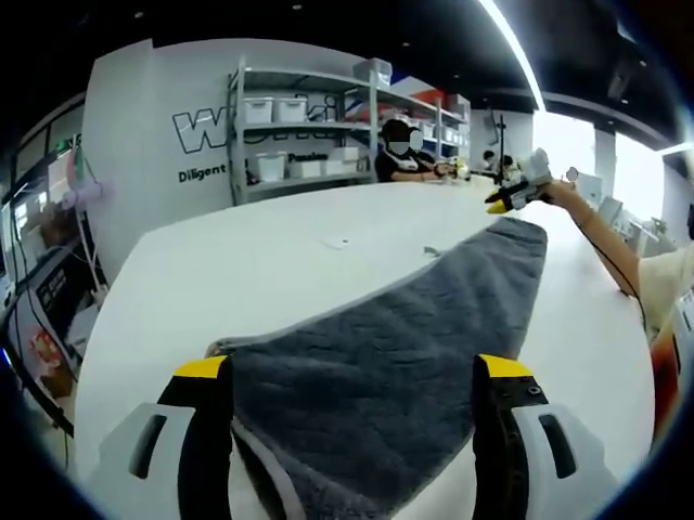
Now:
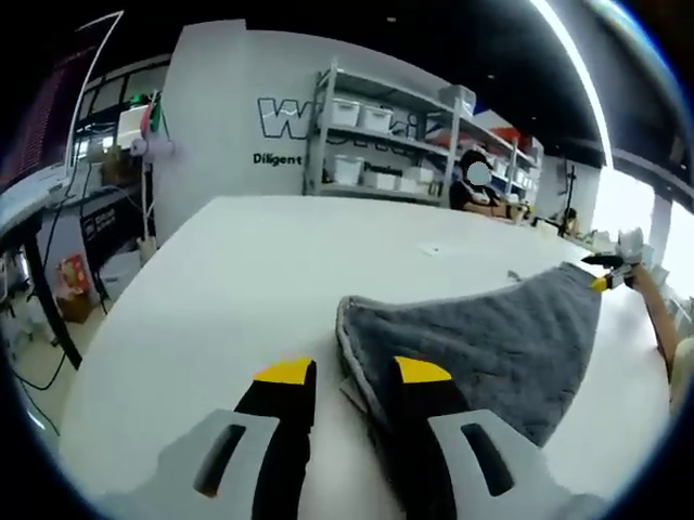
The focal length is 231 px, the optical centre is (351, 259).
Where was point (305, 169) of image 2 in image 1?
[230, 176]
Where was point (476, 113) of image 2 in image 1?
[394, 81]
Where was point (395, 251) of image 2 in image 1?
[301, 256]
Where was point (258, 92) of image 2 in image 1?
[172, 109]
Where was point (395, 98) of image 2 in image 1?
[308, 84]
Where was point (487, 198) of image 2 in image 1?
[415, 164]
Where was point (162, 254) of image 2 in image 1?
[102, 317]
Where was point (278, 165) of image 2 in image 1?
[203, 178]
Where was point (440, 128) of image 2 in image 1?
[360, 103]
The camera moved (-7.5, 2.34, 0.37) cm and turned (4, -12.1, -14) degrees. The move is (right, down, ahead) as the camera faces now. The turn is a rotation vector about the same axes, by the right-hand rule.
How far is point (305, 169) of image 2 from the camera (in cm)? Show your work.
Same point in image 1: (230, 176)
Lens distortion: too large to triangulate
Depth by eye: about 238.3 cm
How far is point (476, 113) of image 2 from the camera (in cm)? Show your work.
Same point in image 1: (394, 81)
Lens distortion: too large to triangulate
Depth by eye: about 299.0 cm
